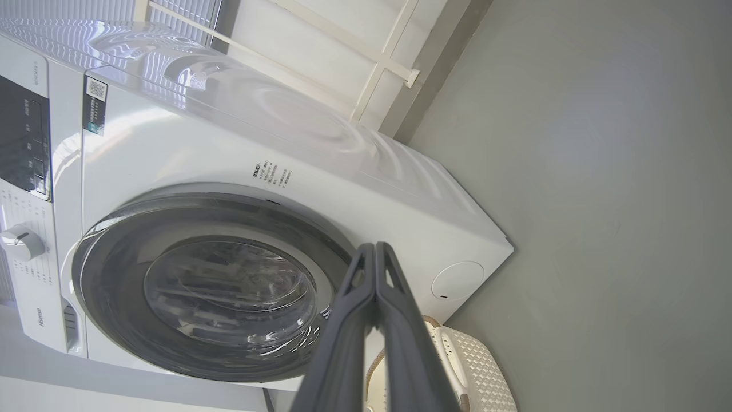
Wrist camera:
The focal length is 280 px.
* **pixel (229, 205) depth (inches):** 12.7
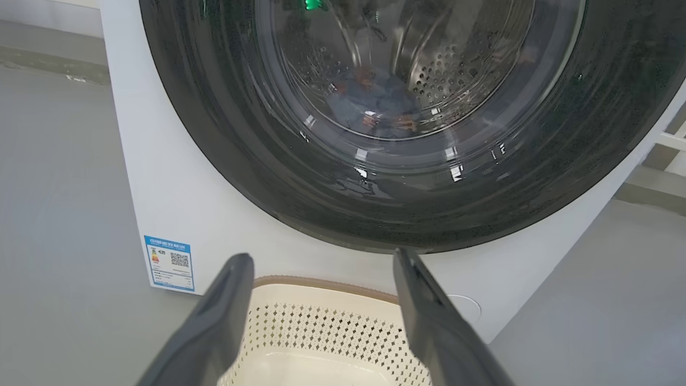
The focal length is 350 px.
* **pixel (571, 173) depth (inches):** 13.8
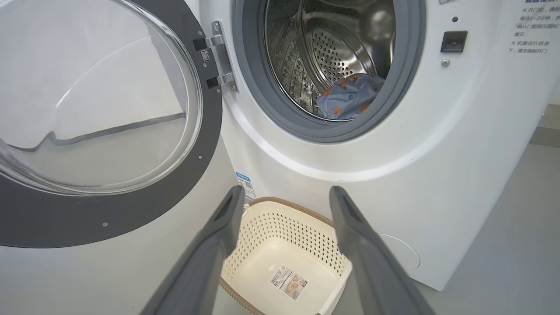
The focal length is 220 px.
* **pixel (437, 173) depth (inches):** 11.0
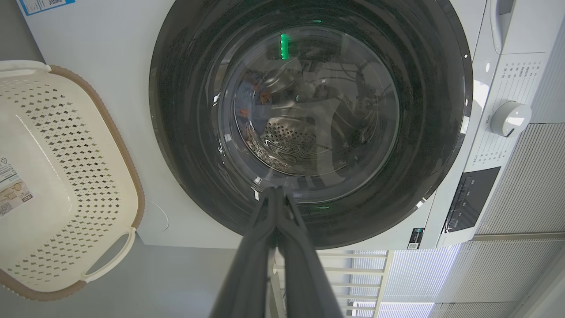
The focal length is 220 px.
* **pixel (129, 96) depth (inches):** 13.7
